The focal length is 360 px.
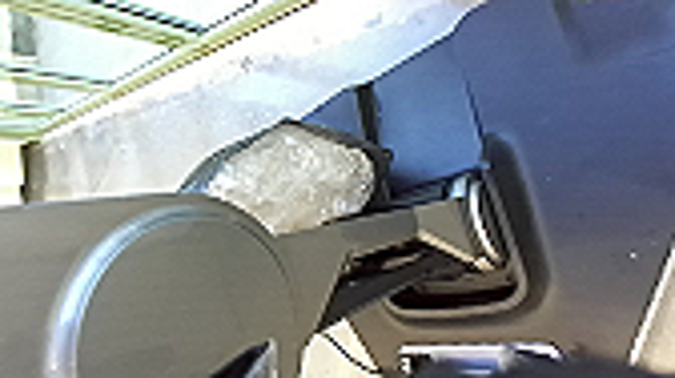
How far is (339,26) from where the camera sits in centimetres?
98.3

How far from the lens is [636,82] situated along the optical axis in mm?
393

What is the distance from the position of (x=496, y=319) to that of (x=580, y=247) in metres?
0.13

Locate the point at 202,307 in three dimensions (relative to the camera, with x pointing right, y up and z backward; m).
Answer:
(-0.061, -0.055, -0.167)

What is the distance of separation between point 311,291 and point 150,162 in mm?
1872

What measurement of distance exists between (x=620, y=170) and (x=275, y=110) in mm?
961

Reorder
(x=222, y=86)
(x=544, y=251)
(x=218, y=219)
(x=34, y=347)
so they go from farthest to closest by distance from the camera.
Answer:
(x=222, y=86) > (x=544, y=251) > (x=218, y=219) > (x=34, y=347)

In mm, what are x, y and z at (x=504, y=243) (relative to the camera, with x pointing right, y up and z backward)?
(204, -66, -441)

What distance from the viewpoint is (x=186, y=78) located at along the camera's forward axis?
1563mm

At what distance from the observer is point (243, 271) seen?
0.604 ft

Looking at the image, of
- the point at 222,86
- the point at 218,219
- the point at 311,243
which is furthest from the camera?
the point at 222,86

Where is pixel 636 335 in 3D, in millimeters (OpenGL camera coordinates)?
(317, -155, -382)

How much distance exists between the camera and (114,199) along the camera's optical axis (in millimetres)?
178

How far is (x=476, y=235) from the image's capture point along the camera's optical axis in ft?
1.39

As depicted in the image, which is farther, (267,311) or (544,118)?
(544,118)

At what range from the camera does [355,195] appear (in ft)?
1.54

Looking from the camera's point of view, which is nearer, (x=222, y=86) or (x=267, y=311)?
(x=267, y=311)

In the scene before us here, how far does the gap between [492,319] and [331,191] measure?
26.4 cm

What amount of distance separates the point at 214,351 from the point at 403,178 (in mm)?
484

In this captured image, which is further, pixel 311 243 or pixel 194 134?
pixel 194 134

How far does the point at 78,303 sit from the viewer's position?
5.35 inches

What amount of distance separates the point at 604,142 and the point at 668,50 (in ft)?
0.35

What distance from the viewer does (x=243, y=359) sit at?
109 mm
